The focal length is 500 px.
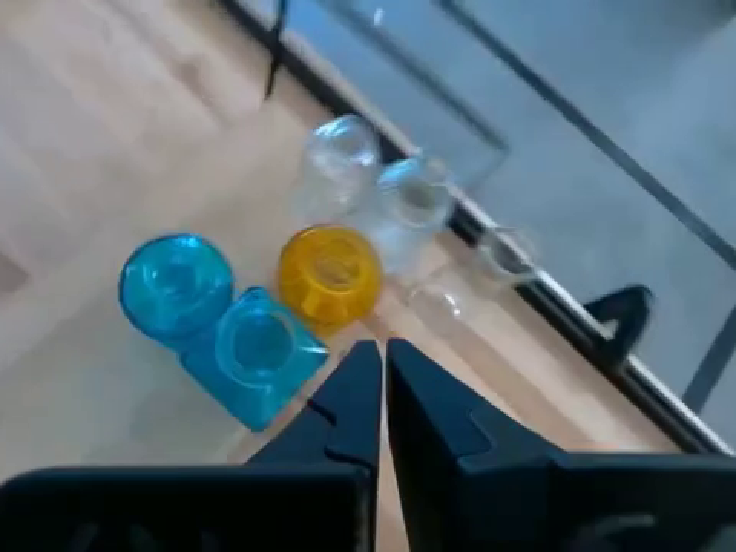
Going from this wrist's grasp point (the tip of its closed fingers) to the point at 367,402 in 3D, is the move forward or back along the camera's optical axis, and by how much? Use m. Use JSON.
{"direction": "back", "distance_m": 0.035}

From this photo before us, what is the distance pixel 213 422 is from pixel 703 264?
1907mm

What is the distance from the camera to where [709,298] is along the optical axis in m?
1.73

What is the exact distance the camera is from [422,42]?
1766 mm

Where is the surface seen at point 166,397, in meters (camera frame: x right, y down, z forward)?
(-0.147, 0.089, 0.352)

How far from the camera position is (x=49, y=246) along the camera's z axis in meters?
0.41

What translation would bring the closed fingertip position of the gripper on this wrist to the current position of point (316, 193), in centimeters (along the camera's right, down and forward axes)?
(-4.4, -8.2, 27.5)

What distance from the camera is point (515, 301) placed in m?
0.51

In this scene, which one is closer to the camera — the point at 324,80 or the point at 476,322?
the point at 476,322

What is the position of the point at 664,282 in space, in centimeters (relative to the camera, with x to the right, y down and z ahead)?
(98.0, 2.3, 170.6)

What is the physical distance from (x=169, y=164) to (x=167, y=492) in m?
0.48

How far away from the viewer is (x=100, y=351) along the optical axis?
0.35m

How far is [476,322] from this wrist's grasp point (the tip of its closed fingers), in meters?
0.40

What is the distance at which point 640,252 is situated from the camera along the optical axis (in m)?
1.72

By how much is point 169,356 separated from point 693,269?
6.177 ft

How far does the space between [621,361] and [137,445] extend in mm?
432

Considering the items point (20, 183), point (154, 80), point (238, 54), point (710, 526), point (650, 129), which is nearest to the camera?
point (710, 526)

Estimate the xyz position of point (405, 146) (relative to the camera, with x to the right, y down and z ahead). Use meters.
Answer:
(0.038, -0.135, 0.523)

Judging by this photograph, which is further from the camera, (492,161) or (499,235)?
(492,161)

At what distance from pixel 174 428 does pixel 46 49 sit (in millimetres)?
396

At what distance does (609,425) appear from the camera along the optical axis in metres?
0.49

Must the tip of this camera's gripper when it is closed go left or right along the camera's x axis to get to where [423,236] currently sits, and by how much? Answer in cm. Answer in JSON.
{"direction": "right", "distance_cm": 3.6}

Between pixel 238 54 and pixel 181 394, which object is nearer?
pixel 181 394

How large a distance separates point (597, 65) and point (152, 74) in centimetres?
193.6

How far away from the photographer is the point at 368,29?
67.74 inches

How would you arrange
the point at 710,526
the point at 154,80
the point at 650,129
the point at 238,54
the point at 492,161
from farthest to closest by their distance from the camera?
1. the point at 650,129
2. the point at 492,161
3. the point at 238,54
4. the point at 154,80
5. the point at 710,526

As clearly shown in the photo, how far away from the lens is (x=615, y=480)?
36 millimetres
